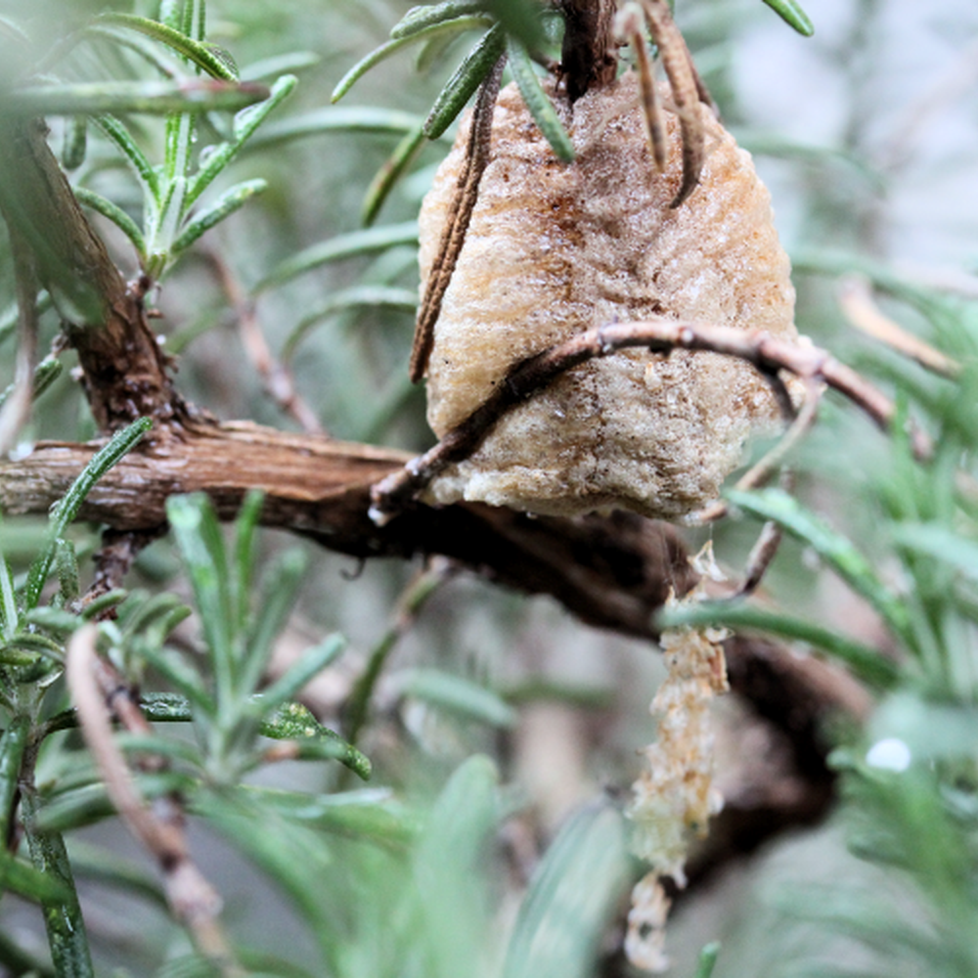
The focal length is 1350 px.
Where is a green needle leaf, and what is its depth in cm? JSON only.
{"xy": [133, 96], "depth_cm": 7.3}
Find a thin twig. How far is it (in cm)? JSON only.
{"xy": [622, 339], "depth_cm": 8.6}
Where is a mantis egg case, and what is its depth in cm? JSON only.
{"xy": [587, 284], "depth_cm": 9.3}
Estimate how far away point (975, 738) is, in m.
0.07
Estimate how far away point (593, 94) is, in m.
0.09
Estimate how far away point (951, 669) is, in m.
0.07
